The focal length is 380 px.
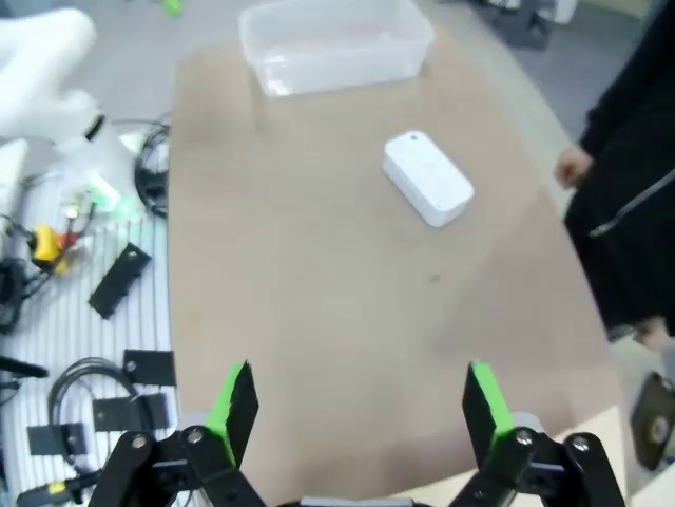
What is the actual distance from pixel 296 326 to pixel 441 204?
24.5 cm

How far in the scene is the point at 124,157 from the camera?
677 mm

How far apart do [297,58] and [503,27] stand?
92.34 inches

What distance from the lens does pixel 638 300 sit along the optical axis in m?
0.515

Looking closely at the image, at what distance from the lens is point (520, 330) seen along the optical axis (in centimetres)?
46.7

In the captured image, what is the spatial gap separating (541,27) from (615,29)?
1.274m

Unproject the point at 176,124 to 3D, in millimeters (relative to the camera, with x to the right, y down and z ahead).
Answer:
(-289, -250, 615)

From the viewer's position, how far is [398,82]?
0.644m

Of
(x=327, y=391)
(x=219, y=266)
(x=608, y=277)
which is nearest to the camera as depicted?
(x=327, y=391)

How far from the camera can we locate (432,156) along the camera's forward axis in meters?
0.518

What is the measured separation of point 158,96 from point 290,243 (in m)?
1.850

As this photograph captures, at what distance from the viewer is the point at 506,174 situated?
0.564 meters

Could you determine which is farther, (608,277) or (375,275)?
(608,277)

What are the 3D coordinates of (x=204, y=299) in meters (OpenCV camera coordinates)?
(-0.178, 0.048, 0.488)

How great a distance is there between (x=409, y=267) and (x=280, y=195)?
0.214 metres

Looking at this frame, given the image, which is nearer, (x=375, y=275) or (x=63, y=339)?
(x=375, y=275)

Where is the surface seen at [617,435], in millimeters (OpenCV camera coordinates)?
(295, 181, 295)

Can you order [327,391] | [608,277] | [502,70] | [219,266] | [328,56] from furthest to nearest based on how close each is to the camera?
[502,70] > [608,277] > [328,56] > [219,266] > [327,391]

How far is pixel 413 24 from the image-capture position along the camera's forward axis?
60.8cm

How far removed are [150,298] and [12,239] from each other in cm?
45.6

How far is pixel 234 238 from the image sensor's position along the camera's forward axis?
52.3 cm

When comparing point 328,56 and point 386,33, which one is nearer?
point 328,56

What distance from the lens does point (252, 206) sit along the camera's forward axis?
0.543 m
